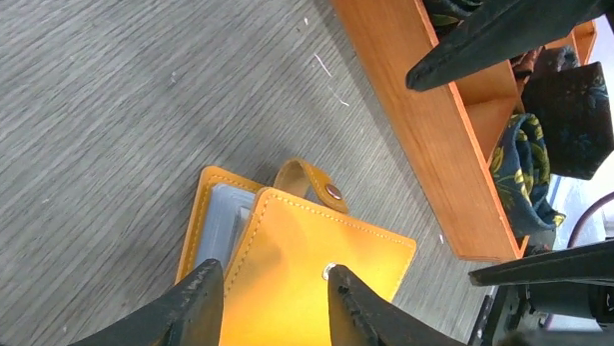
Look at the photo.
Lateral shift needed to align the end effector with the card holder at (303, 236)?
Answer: 0.011 metres right.
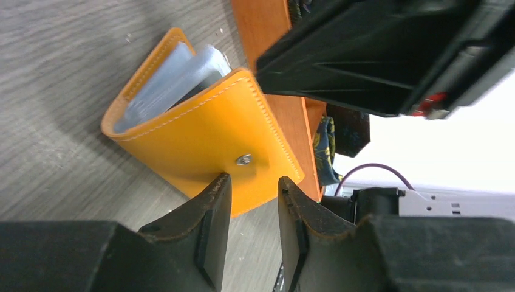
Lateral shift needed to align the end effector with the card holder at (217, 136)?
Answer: 0.016 metres left.
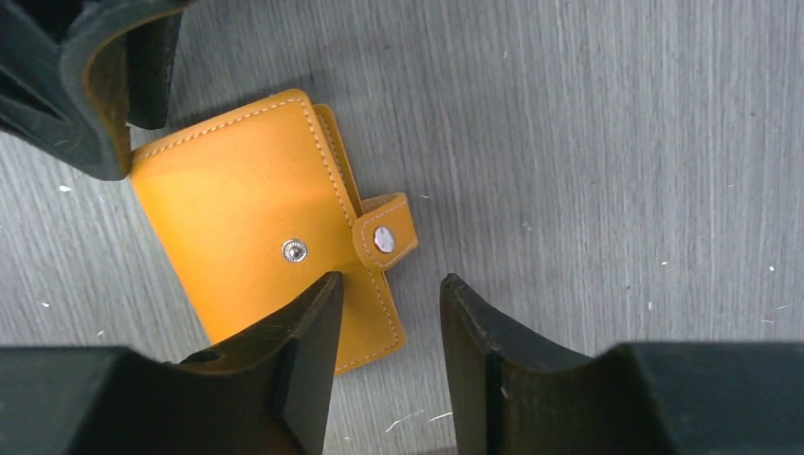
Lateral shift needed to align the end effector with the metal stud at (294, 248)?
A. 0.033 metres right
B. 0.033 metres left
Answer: B. 0.033 metres left
